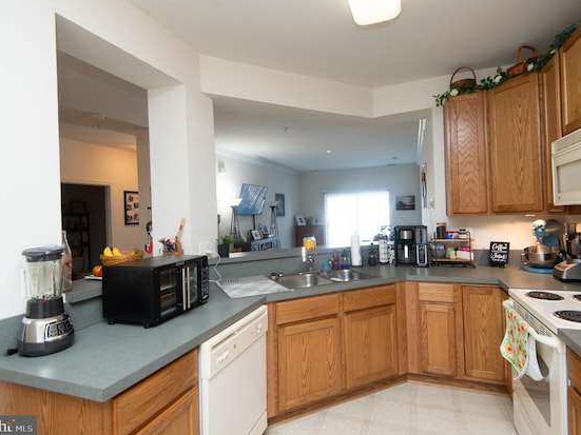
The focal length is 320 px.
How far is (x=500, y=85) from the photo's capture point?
87.8 inches

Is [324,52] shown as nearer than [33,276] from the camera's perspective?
No

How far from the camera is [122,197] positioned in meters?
5.49

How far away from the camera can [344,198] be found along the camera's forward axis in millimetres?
8371

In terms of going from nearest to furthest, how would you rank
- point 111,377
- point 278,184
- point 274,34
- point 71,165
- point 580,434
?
1. point 111,377
2. point 580,434
3. point 274,34
4. point 71,165
5. point 278,184

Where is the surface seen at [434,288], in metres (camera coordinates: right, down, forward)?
(1.07, 0.52, 2.31)

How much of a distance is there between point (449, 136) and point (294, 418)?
2.36 meters

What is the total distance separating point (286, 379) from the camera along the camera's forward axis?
6.54 feet

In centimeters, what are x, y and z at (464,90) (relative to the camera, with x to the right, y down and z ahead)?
(137, -100, 243)

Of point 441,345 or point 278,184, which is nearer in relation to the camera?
point 441,345

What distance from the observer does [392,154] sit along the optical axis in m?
6.25

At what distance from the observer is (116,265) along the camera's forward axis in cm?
149

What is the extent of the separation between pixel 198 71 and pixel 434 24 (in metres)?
1.61

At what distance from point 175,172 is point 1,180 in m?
1.05

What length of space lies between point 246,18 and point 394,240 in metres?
2.02

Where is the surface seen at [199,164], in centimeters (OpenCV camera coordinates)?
(-64, -37, 227)

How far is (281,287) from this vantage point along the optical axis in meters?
2.12

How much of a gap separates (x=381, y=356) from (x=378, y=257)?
89 centimetres

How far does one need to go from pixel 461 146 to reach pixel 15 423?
289 cm

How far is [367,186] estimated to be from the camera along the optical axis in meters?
8.02

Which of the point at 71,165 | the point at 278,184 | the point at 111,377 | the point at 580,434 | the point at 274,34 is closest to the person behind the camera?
the point at 111,377

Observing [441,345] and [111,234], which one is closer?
[441,345]

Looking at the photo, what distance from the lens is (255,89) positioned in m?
2.47
